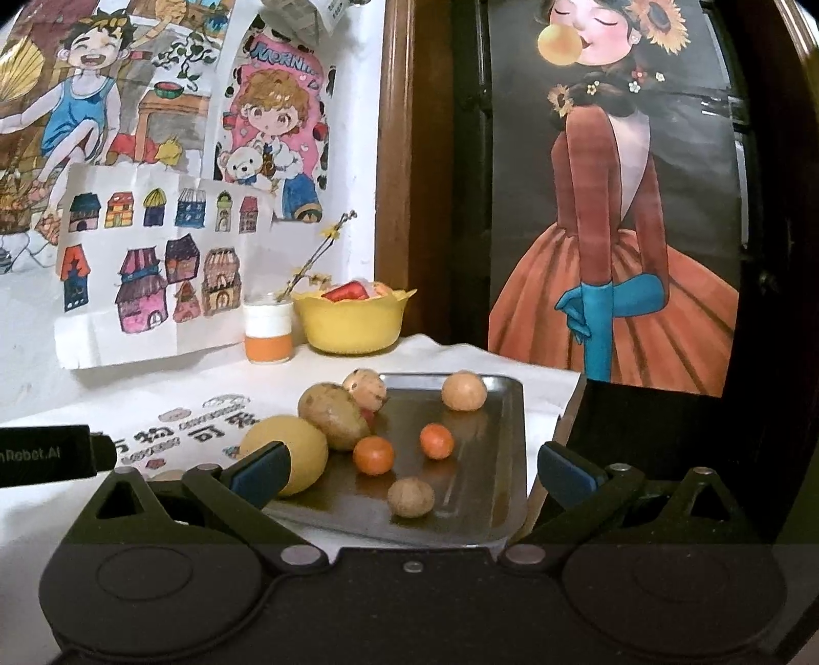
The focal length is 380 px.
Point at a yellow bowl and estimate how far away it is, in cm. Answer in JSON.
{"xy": [353, 322], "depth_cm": 58.8}
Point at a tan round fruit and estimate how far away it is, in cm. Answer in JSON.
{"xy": [463, 391], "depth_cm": 39.0}
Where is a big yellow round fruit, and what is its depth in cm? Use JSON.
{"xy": [300, 450], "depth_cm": 24.0}
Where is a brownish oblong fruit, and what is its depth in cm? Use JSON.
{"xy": [330, 415], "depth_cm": 30.5}
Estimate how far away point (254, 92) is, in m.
0.497
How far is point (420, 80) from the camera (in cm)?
67.5
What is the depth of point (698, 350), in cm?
67.7
